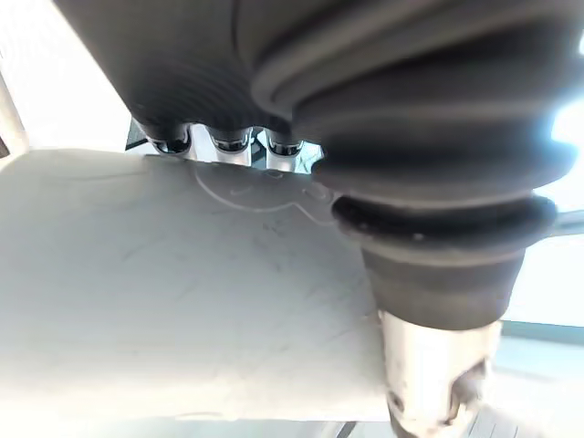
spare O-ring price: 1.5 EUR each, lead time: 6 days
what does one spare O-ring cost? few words 1.5 EUR each
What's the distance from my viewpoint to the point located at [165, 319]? ~7.5 centimetres
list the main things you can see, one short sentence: A black ribbed sleeve, a smooth grey rounded surface and some shiny metal fittings.
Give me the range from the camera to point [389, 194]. ~5.4 centimetres
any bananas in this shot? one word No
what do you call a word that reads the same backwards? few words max A palindrome
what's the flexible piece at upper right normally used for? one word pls Protection
